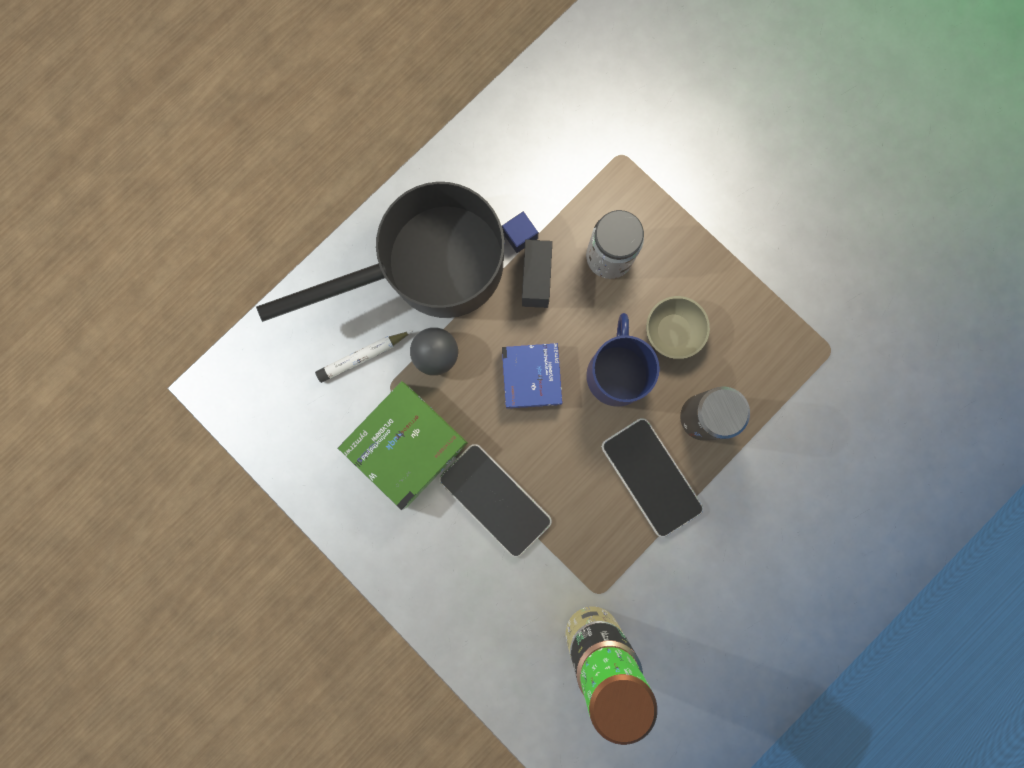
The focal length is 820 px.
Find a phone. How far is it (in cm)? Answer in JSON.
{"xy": [495, 500], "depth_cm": 113.2}
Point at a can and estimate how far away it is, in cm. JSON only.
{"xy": [618, 696], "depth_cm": 78.5}
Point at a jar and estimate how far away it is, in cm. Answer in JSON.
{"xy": [615, 244], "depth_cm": 104.9}
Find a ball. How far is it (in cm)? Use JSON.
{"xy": [434, 351], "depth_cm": 109.3}
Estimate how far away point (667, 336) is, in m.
1.154
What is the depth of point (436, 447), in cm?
109.7
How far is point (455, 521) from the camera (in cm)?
114.0
